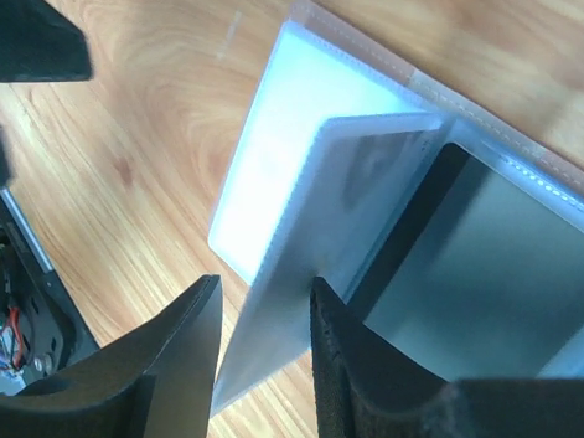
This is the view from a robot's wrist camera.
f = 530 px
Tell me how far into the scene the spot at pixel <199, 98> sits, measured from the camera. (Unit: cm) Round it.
~23 cm
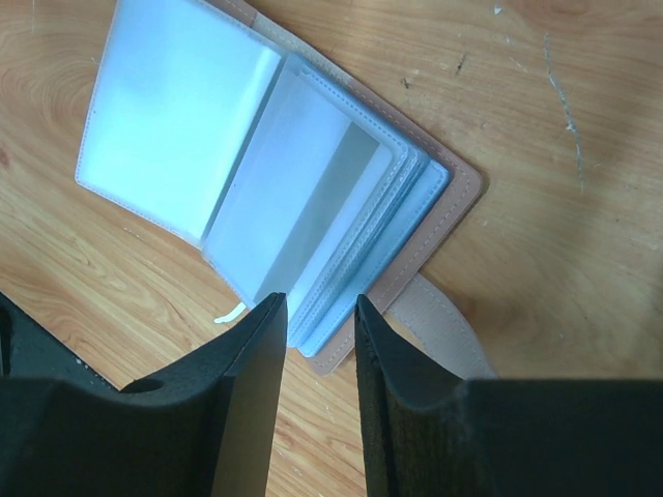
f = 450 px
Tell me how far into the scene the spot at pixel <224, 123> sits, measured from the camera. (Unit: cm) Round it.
~18 cm
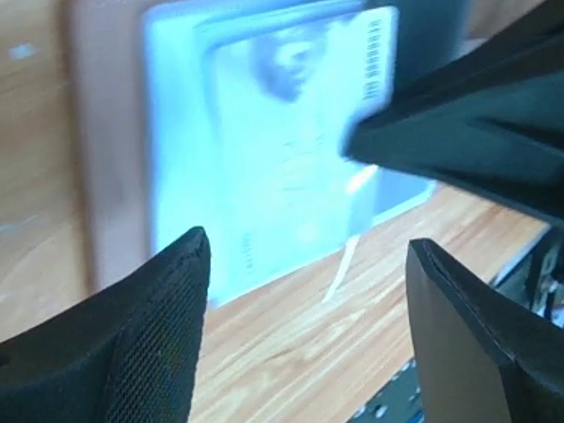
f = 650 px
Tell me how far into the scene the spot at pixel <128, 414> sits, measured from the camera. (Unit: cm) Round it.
~9 cm
